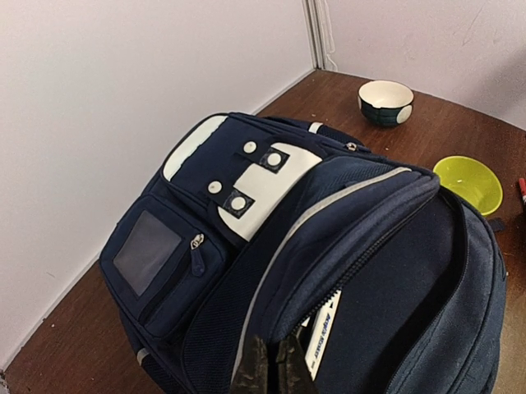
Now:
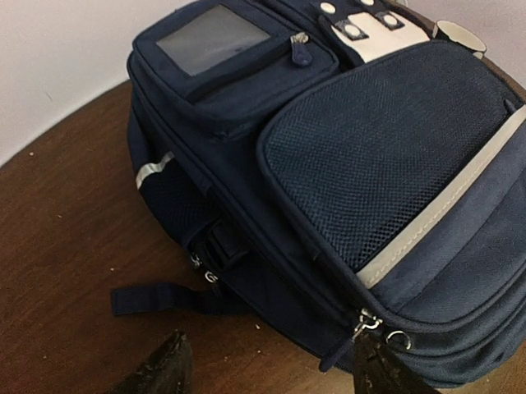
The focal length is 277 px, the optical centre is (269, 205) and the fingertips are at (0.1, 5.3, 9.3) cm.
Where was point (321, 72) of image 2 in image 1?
[213, 275]
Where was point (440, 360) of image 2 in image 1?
out of view
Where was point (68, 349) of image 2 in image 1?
out of view
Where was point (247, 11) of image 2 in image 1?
[162, 212]
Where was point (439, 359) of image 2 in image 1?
out of view
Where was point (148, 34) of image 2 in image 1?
[106, 254]
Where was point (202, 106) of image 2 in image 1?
[148, 327]
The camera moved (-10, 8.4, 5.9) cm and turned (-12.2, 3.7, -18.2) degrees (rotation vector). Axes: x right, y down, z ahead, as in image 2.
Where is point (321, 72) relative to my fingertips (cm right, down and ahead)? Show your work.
In image 1: (213, 275)
Lens distortion: large, but it has little effect on this depth
With the camera's turn undone = (213, 275) rotated by (12.2, -3.7, 18.2) degrees = (186, 193)
Disparity in x = 186 - 321 = -135 px
Pixels from centre = 186 - 269 = -83 px
Depth = (focal length * move right - pixels from centre * move ahead) / disparity = (277 * (-10) - (-83) * 5.9) / (-135) = (-2770 - (-489.7)) / (-135) = -2280.3 / (-135) = 16.9 cm
Right of the camera ~ 3.5 cm
Down from the camera ~ -8.9 cm
From the fingertips = (right, down, depth) - fingertips = (3.5, -8.9, 16.9) - (0.1, 5.3, 9.3) = (3.4, -14.2, 7.6) cm
Between the fingers? no
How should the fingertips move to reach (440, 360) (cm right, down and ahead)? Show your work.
In image 1: out of view, so can't triangulate
Depth ~ 11.5 cm
Right of the camera ~ 9.3 cm
Down from the camera ~ 8.5 cm
From the fingertips = (right, down, depth) - fingertips = (9.3, 8.5, 11.5) - (0.1, 5.3, 9.3) = (9.2, 3.2, 2.2) cm
Between the fingers? no
